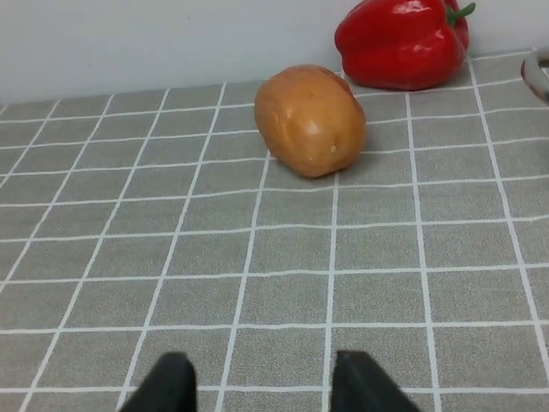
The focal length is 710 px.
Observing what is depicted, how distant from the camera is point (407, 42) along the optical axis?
0.489 metres

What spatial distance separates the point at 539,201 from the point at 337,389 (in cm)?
32.2

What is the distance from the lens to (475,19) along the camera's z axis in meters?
0.542

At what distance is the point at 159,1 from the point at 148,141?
0.115 m

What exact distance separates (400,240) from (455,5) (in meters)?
0.202

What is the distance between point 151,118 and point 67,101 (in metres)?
0.092

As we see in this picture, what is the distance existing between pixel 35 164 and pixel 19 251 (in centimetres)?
10.0

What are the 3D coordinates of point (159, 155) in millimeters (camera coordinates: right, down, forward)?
(-80, -35, 492)

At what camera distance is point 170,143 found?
503mm

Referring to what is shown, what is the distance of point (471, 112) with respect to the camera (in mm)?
480

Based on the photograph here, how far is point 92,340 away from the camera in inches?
13.89

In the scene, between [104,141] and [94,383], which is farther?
[104,141]

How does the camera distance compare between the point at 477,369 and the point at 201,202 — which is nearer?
the point at 477,369

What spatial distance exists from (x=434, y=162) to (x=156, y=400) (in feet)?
1.208

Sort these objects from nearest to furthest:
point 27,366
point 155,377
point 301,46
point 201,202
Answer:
point 155,377, point 27,366, point 201,202, point 301,46

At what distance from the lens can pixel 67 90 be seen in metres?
0.595

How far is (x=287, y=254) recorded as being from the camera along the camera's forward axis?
0.388 meters

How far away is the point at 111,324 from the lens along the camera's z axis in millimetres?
361

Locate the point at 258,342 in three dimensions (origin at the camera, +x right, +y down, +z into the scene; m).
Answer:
(-0.008, 0.065, 0.338)

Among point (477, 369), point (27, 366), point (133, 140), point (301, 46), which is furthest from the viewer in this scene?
point (301, 46)

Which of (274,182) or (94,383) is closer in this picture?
(94,383)

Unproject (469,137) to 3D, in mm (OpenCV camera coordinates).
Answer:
(123, -43, 456)

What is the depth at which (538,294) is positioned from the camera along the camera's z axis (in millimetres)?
342
